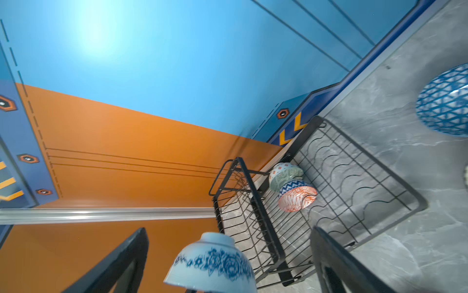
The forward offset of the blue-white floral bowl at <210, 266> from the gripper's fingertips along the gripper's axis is 1.6 inches.
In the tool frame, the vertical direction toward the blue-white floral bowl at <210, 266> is down.
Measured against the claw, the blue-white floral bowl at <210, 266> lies left.
